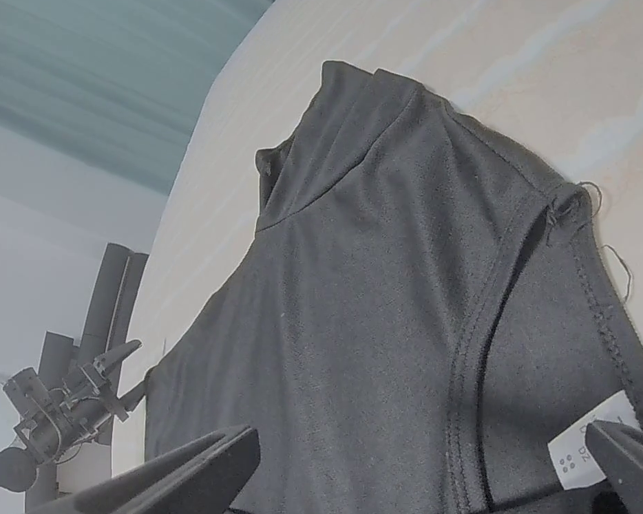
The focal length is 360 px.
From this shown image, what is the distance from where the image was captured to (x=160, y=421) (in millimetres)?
442

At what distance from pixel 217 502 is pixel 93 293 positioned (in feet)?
7.967

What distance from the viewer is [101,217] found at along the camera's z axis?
2.286m

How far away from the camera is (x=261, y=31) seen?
93.6 centimetres

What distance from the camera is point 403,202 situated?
0.580 ft

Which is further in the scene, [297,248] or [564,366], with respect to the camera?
[297,248]

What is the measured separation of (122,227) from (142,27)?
130.6cm

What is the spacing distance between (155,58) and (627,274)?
2077mm

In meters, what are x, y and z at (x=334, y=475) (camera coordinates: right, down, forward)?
(0.002, 0.110, 0.165)

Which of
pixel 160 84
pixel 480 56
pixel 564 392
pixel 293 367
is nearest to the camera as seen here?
pixel 564 392

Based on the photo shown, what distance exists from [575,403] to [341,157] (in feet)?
0.659

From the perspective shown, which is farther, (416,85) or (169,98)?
(169,98)

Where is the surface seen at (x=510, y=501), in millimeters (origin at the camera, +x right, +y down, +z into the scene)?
(58, 82, 92)

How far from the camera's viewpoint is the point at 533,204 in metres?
0.113

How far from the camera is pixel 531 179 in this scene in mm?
117

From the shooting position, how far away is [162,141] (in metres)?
2.189

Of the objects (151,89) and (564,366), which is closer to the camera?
(564,366)

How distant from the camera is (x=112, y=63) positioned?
165.8 centimetres

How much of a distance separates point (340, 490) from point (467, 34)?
0.894 ft

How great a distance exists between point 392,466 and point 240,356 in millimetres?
178

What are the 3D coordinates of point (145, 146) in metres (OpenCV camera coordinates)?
(-1.158, -0.694, 2.224)

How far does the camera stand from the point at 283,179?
0.298 m

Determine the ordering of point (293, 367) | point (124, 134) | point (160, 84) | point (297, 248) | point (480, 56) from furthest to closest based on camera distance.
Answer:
point (124, 134), point (160, 84), point (297, 248), point (293, 367), point (480, 56)
